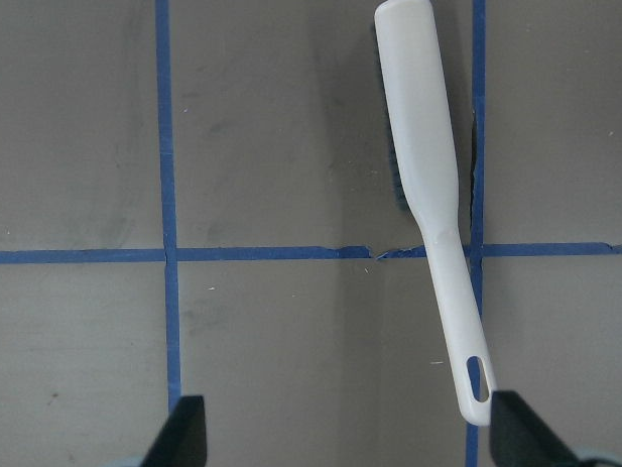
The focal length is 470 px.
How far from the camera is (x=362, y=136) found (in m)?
0.356

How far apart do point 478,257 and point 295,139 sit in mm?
170

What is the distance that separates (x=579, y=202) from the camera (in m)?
0.365

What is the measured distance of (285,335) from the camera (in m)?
0.368

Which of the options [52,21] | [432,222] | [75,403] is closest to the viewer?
[432,222]

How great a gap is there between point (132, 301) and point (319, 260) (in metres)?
0.148

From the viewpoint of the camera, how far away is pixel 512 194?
0.363m

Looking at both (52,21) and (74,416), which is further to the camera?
(74,416)

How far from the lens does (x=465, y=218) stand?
36.3cm

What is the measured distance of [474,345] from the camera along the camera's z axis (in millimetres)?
290

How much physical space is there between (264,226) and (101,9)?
200 millimetres

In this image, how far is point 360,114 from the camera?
0.355 m

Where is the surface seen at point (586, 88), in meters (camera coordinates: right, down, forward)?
(0.213, -0.112, 0.356)

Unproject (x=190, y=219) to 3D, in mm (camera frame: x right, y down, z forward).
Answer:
(-93, -11, 358)

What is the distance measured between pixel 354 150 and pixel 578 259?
19.9 cm

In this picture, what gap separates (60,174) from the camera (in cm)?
35.3

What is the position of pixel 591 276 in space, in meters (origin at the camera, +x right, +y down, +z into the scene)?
(0.224, 0.035, 0.371)

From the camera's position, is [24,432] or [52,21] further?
[24,432]

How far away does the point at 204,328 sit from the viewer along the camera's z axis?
14.41 inches

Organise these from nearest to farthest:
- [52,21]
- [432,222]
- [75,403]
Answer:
[432,222] → [52,21] → [75,403]

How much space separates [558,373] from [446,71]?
25.9cm
